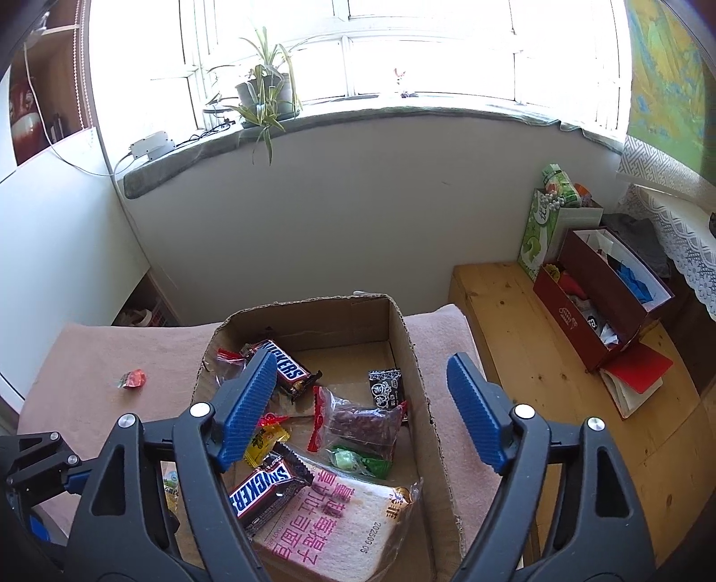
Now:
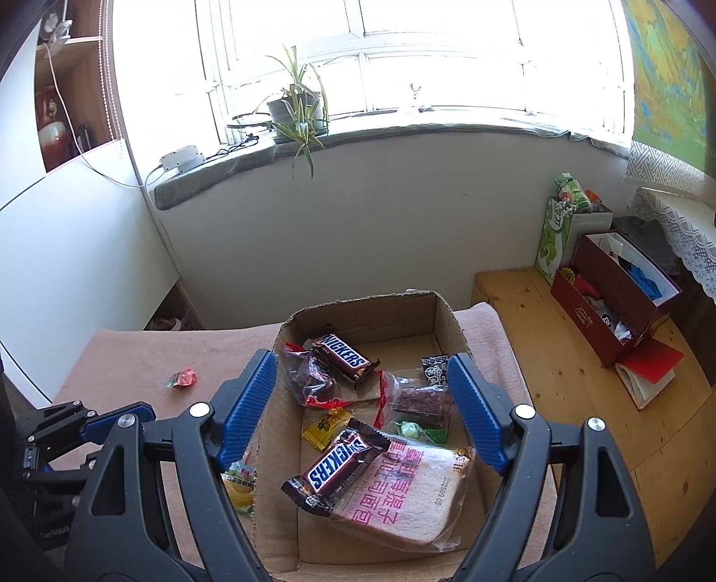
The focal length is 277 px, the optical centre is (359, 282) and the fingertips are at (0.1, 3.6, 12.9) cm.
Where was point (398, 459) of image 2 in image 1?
[325, 493]
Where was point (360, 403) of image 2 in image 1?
[299, 419]
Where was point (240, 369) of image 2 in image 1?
[185, 370]
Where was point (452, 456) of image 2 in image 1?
[388, 496]
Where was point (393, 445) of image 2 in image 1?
[321, 476]
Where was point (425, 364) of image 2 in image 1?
[372, 379]
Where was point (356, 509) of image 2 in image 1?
[276, 543]
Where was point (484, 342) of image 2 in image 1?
[447, 353]
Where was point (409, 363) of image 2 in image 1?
[356, 376]
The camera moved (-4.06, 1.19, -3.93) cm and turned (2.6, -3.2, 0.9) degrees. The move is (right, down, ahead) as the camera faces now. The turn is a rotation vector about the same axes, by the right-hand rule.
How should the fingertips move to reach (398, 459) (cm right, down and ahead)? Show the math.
Match in image 1: (325, 493)
Lens distortion: too large to triangulate
Depth ≈ 17.0 cm
Right of the camera ≈ 2.8 cm
Down from the camera ≈ 12.9 cm
Offset = (right, down, depth) - fingertips = (2.8, 12.9, 17.0) - (0.1, 3.6, 12.9) = (2.7, 9.3, 4.1) cm
Between the fingers? no
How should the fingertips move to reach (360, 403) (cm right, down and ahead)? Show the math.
Match in image 1: (299, 419)
Lens distortion: too large to triangulate
Depth ≈ 25.6 cm
Right of the camera ≈ 0.1 cm
Down from the camera ≈ 12.1 cm
Offset = (right, down, depth) - fingertips = (0.1, 12.1, 25.6) - (0.1, 3.6, 12.9) = (0.0, 8.5, 12.7) cm
Between the fingers? no
